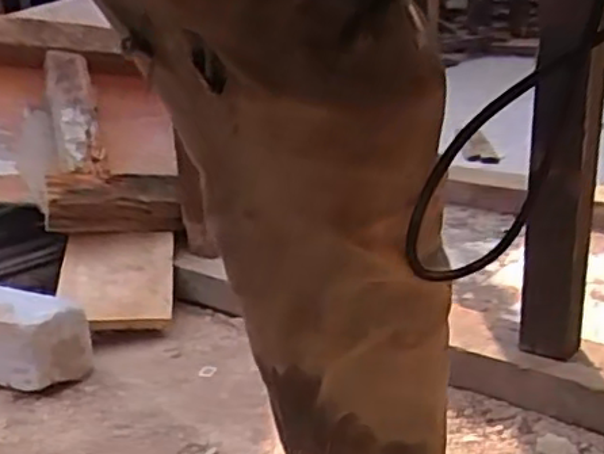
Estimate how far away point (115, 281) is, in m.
1.25
